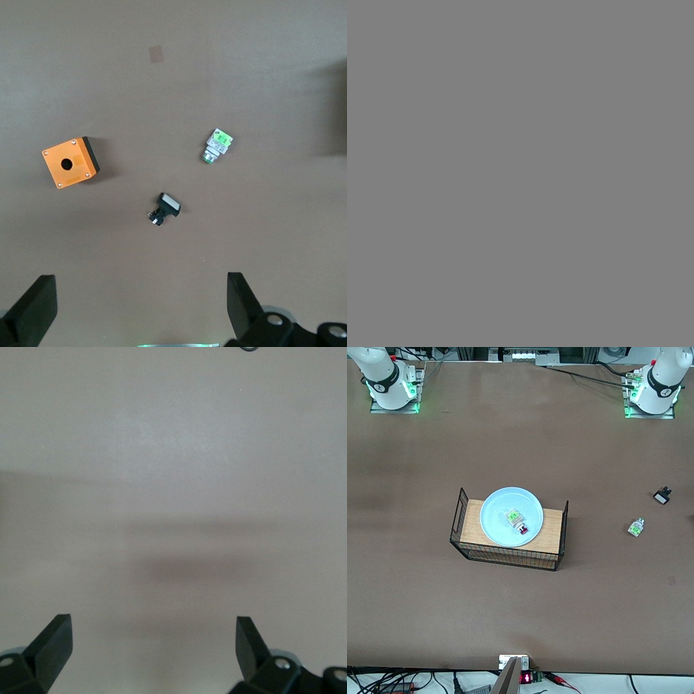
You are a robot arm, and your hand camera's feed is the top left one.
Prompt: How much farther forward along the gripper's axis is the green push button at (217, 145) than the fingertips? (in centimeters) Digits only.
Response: 39.3

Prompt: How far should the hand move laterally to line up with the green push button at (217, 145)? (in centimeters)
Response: 11.5 to the right

